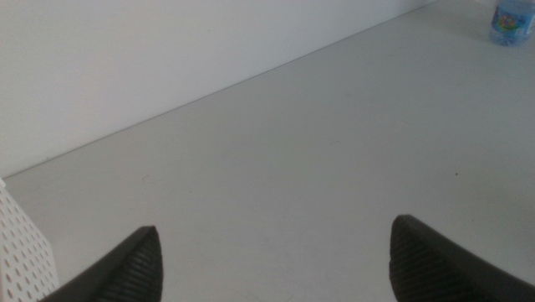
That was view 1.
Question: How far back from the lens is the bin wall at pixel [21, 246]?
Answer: about 383 millimetres

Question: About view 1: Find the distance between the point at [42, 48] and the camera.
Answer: about 483 millimetres

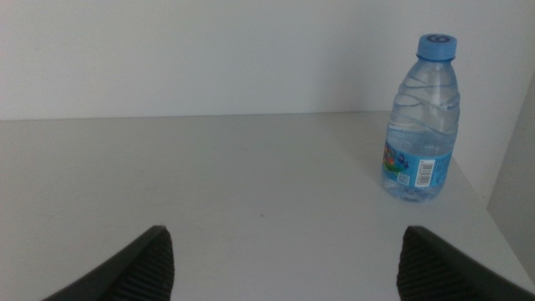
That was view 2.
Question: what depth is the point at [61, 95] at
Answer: about 568 millimetres

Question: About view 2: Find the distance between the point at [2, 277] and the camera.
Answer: about 340 millimetres

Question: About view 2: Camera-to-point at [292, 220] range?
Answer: about 391 millimetres

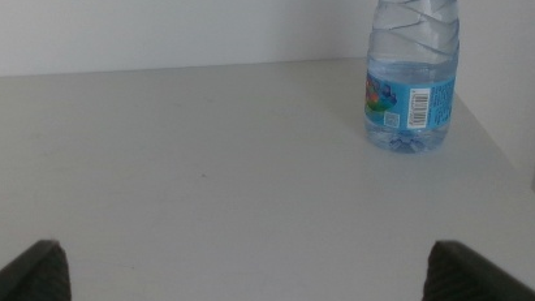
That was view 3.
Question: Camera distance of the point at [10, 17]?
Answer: about 594 millimetres

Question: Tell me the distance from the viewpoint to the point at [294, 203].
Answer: about 427 millimetres

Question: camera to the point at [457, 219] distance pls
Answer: about 410 millimetres

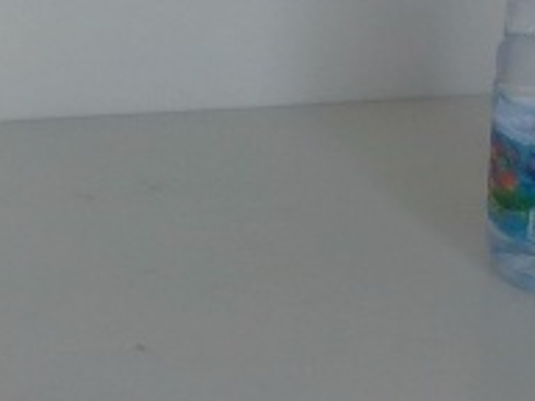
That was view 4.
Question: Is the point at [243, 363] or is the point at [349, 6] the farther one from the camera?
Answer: the point at [349, 6]

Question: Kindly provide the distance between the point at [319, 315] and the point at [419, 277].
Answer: about 49 millimetres

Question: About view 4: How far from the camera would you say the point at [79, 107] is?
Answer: about 642 millimetres

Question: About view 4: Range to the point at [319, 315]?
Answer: about 474 millimetres

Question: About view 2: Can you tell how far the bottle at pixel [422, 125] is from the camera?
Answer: about 355 millimetres

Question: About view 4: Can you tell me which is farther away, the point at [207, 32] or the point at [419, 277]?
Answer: the point at [207, 32]

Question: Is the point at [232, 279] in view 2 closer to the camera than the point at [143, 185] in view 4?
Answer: yep

